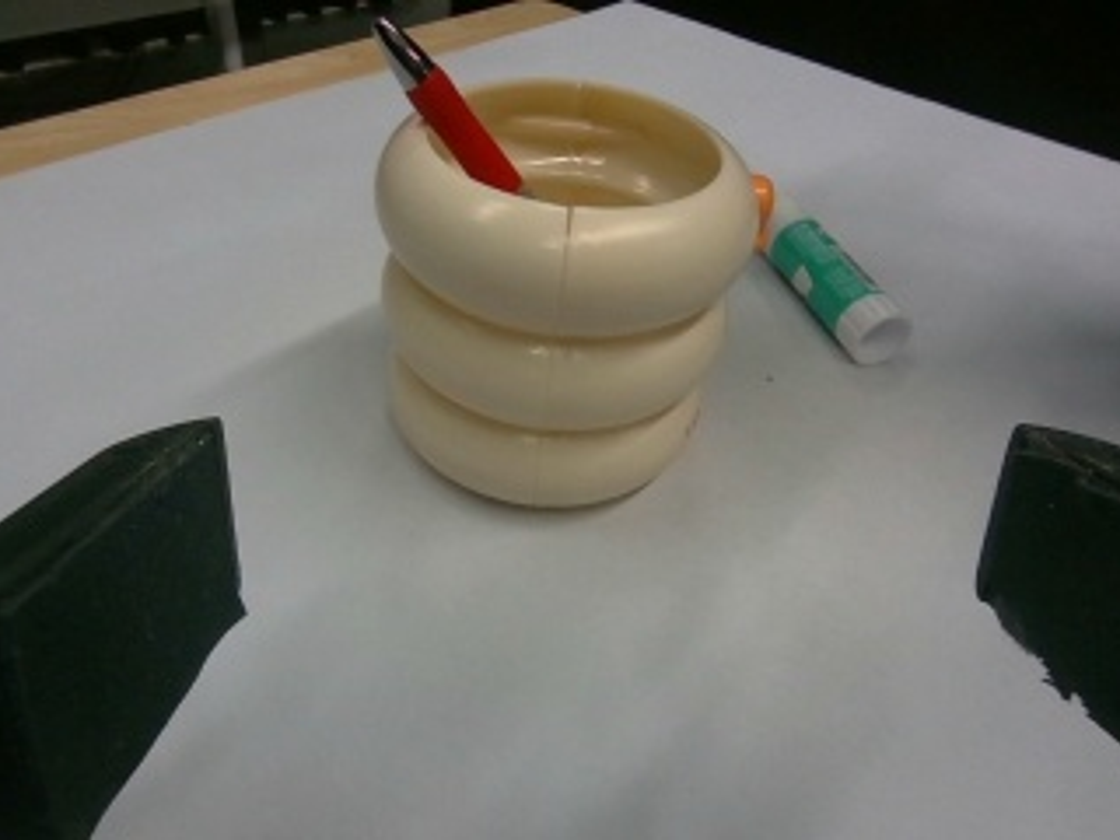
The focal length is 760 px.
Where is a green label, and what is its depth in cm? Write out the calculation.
Pixel: (824, 285)
Endpoints: (798, 288), (840, 252)
Span in pixels = sqrt((840 - 798)**2 + (288 - 252)**2) = 55 px
Physical span ~ 2.2 cm
Distance = focal length * physical span / span in pixels = 760 * 2.2 / 55 = 30.4 cm
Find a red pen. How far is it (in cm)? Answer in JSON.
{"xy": [449, 106], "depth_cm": 19.3}
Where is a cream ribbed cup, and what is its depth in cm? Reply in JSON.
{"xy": [554, 295], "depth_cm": 17.7}
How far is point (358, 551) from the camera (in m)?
0.220
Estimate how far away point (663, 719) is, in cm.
19.2
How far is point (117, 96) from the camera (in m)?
1.796
